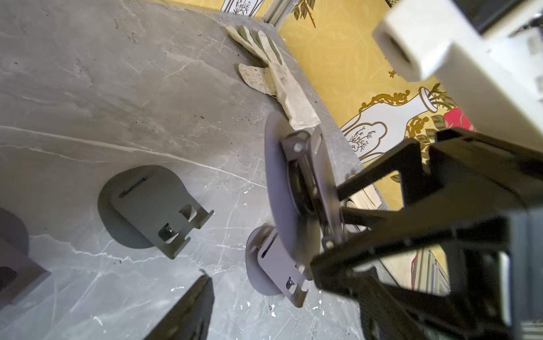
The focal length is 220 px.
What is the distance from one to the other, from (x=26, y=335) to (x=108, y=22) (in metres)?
0.33

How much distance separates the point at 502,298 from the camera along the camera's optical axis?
3.02 inches

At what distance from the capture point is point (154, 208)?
229 millimetres

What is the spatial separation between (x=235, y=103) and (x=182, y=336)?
0.35 m

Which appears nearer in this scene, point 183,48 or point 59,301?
point 59,301

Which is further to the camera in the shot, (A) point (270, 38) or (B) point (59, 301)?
(A) point (270, 38)

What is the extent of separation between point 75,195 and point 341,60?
1.978 ft

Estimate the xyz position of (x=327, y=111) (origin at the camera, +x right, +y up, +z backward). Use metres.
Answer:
(0.155, 0.150, -0.582)

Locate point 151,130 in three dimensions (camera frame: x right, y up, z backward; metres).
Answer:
(-0.148, 0.046, -0.278)

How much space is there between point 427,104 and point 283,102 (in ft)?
1.18

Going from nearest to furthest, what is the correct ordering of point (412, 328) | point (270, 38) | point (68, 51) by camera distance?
point (412, 328) → point (68, 51) → point (270, 38)

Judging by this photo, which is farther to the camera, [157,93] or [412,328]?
[157,93]

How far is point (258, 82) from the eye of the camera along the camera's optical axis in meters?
0.43

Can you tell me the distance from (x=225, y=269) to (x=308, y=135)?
20.7cm

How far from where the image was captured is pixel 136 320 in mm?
201

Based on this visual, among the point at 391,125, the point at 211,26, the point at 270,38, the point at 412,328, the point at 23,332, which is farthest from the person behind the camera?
the point at 391,125

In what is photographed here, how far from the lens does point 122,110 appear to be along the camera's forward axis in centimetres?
26.6

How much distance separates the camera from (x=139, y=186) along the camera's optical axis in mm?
228

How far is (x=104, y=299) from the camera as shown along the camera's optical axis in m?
0.19

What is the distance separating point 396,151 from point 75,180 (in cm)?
28.1

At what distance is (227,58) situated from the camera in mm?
425

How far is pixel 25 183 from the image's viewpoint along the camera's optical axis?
0.641ft

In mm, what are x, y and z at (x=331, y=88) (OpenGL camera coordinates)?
(176, 222, -616)
